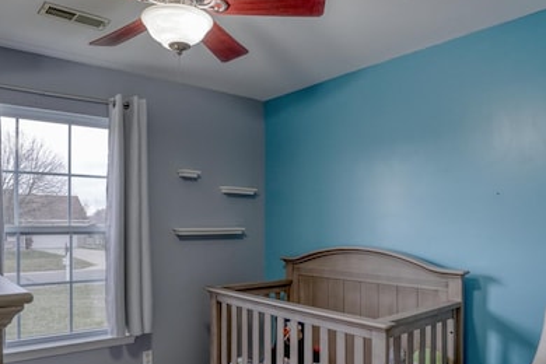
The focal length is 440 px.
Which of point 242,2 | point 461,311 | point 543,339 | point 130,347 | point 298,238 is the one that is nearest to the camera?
point 242,2

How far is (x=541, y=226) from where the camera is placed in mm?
2311

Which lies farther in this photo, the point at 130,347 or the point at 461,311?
the point at 130,347

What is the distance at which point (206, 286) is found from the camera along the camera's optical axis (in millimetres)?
3353

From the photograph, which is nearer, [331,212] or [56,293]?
[56,293]

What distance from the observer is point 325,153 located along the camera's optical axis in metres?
3.36

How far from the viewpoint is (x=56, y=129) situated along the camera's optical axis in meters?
2.82

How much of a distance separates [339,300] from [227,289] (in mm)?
774

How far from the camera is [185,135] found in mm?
3369

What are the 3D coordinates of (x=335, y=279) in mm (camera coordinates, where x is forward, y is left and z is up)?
(3092, -425, -682)

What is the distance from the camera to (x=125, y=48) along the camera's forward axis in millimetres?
2690

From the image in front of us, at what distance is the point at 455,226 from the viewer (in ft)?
8.65

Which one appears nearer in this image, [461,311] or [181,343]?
[461,311]

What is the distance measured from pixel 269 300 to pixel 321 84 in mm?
1702

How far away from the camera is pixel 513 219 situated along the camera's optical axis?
7.90ft

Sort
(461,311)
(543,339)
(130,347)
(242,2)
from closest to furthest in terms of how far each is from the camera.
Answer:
(242,2), (543,339), (461,311), (130,347)

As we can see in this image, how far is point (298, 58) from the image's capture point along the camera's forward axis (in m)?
2.92

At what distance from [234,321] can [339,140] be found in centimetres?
147

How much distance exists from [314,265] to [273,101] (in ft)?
4.74

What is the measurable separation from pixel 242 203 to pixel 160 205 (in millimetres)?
760

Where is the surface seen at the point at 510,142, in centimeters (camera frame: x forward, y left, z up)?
(245, -123, 20)

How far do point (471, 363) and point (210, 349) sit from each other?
1.63m

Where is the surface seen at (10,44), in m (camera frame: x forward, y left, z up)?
(2.56, 1.56, 0.81)
